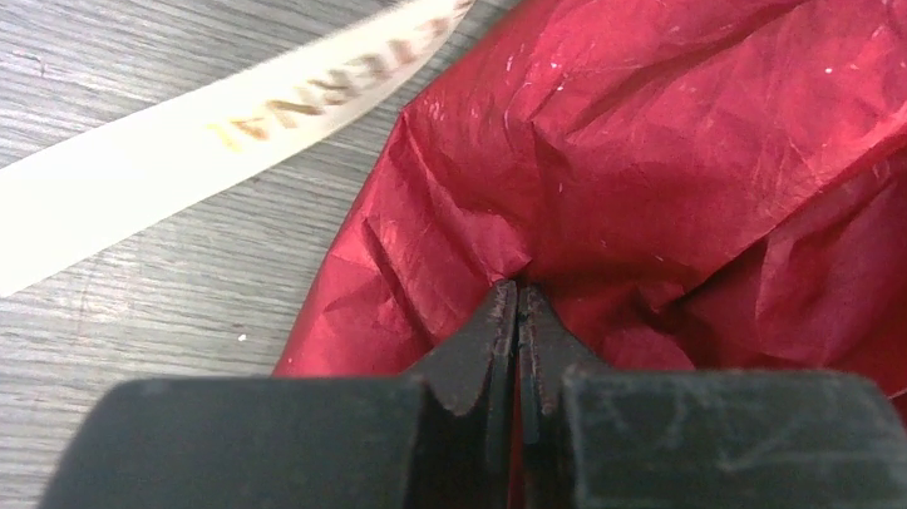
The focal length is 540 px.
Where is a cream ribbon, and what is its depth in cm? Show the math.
Position in the image: (82, 194)
Edges: (241, 72), (284, 159)
Apparent span = √((284 − 241)² + (159 − 72)²) = 97 px
Actual span ≈ 2.2 cm
Distance from the camera = focal length × actual span ÷ apparent span = 540 × 2.2 ÷ 97 = 12.2 cm
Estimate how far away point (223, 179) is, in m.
0.130
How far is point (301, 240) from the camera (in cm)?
13.7
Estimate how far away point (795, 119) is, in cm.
9.6
